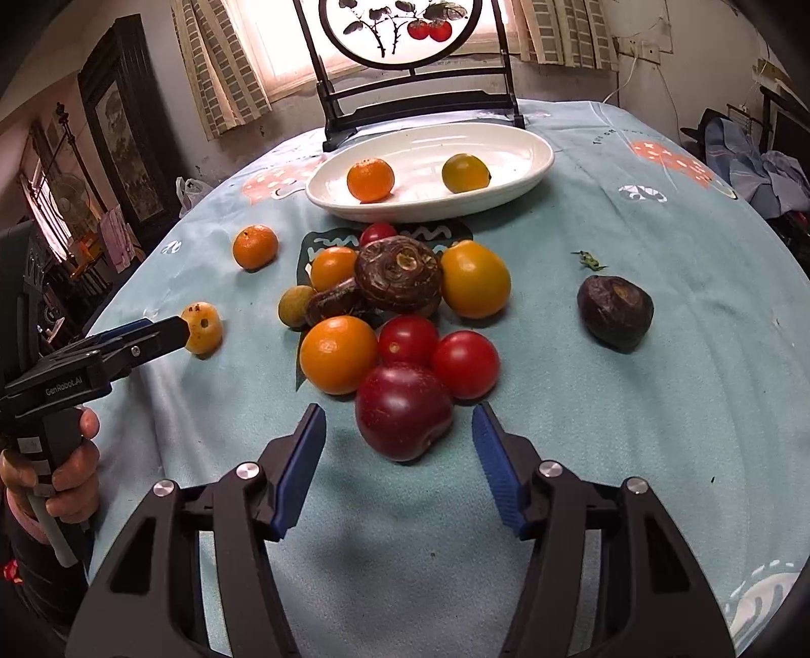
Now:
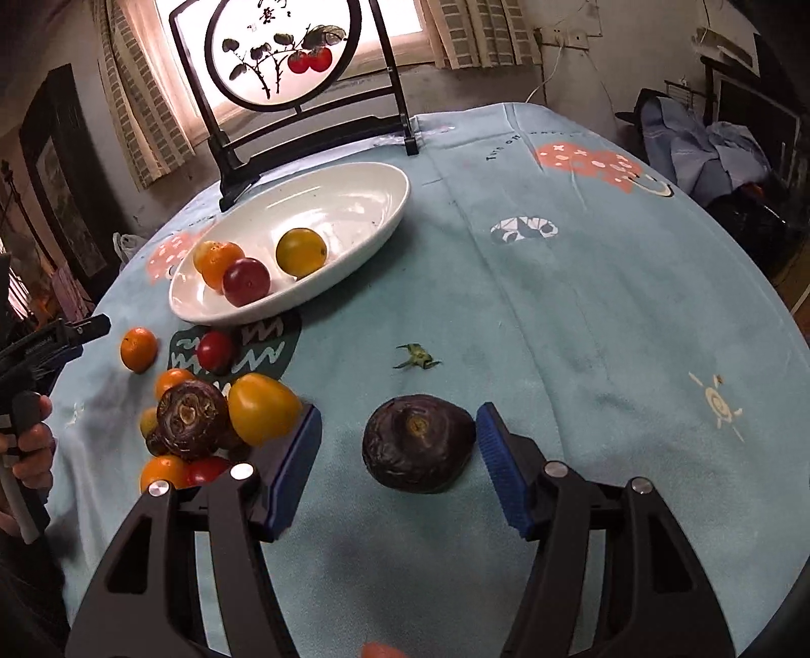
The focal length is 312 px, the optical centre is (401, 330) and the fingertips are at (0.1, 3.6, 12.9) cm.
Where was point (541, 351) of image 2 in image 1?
[668, 273]
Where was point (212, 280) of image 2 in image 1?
[361, 188]
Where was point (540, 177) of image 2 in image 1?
[641, 163]
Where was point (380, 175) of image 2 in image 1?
[518, 135]
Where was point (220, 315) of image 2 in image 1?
[387, 208]
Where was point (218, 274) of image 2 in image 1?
[371, 182]
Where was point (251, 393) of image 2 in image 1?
[472, 255]
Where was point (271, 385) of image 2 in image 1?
[490, 252]
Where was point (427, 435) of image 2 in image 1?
[629, 298]
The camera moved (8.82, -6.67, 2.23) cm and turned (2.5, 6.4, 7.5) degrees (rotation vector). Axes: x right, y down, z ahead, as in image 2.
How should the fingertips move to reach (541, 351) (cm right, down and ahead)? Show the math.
Same point in image 1: (668, 273)
Lens distortion: too large to triangulate
Depth by eye ≈ 15.0 cm
Right of the camera ≈ 7.3 cm
Down from the camera ≈ 1.1 cm
Offset = (right, down, depth) - fingertips = (7.3, 1.1, 15.0) - (0.1, 3.6, 12.9) = (7.2, -2.5, 2.1) cm
Between the fingers? no
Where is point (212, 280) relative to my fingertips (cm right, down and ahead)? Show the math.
Same point in image 1: (361, 188)
Lens distortion: too large to triangulate
Depth by eye ≈ 24.2 cm
Right of the camera ≈ -17.1 cm
Down from the camera ≈ -4.5 cm
Offset = (right, down, depth) - fingertips = (-17.1, -4.5, 24.2) - (0.1, 3.6, 12.9) = (-17.2, -8.1, 11.3) cm
Between the fingers? no
